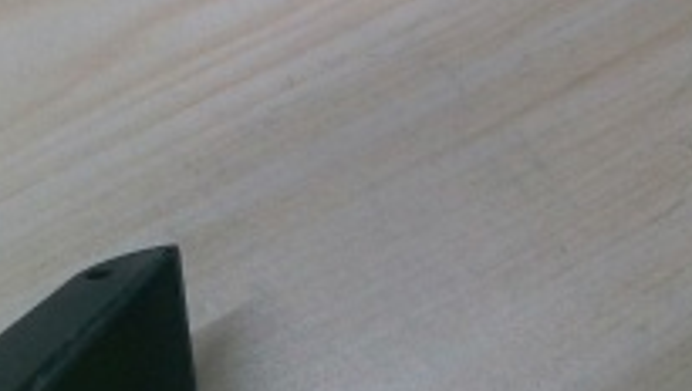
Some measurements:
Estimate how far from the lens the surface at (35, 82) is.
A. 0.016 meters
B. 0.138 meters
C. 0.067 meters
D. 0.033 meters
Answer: B. 0.138 meters
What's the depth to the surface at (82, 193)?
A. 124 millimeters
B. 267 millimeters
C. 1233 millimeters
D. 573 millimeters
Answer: A. 124 millimeters
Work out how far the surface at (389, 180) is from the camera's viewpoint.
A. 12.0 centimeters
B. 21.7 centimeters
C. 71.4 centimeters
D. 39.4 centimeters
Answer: A. 12.0 centimeters
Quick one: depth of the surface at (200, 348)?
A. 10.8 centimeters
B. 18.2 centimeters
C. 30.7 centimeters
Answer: A. 10.8 centimeters
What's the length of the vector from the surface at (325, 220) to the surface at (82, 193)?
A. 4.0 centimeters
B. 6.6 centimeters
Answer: A. 4.0 centimeters
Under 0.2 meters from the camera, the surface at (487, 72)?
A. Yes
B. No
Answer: A. Yes
